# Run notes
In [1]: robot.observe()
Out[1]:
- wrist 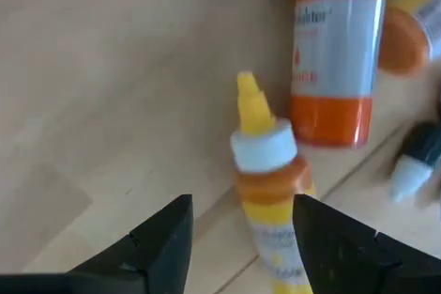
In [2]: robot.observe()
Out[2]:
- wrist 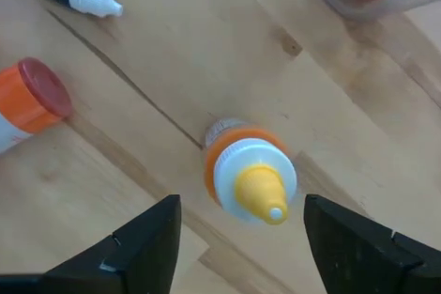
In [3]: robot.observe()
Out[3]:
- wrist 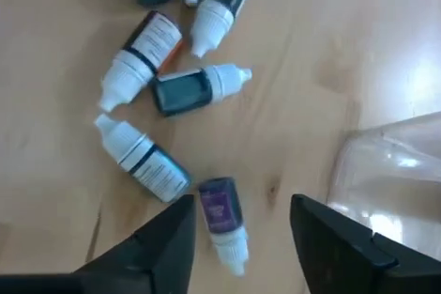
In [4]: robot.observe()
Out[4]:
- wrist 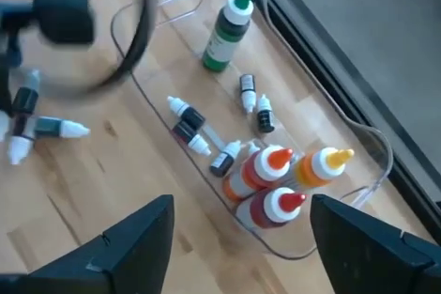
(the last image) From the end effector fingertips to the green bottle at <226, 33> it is 0.280m.
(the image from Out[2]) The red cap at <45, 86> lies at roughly 0.162m from the camera.
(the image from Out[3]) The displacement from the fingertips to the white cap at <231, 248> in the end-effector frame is 0.006m to the left, 0.034m down and 0.025m forward.
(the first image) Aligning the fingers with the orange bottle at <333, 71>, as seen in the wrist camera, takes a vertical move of 0.046m up.
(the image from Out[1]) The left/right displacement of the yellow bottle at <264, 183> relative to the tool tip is 0.008m to the right.
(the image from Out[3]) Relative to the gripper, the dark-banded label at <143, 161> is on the left.
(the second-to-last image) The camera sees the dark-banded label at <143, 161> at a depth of 0.129m.
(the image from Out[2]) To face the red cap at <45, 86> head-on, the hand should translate 0.105m to the left and 0.036m up.
